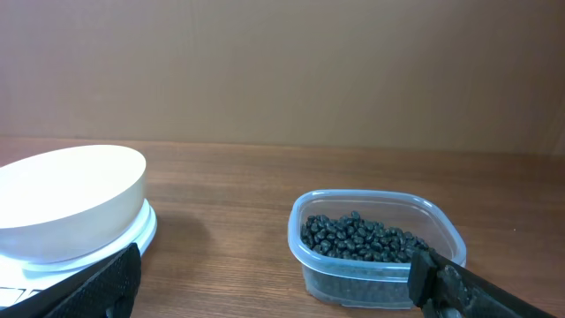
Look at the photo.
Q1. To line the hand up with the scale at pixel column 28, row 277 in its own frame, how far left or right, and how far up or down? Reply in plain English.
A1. To center the scale at pixel column 28, row 277 on the tool axis, the gripper moves 25.0 cm to the left and 15.3 cm down.

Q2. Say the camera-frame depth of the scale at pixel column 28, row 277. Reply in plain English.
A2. From where the picture was taken, the scale is about 28.2 cm away.

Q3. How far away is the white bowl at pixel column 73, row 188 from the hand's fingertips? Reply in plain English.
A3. The gap from the gripper tips to the white bowl at pixel column 73, row 188 is around 37.8 cm.

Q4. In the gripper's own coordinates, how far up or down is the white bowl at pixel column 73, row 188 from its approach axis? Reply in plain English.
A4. The TCP, moving up or down in gripper coordinates to center on the white bowl at pixel column 73, row 188, needs to go 11.5 cm down.

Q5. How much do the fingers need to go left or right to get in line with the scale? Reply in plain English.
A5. Taken left-right from the claw, the scale is located 25.0 cm to the left.

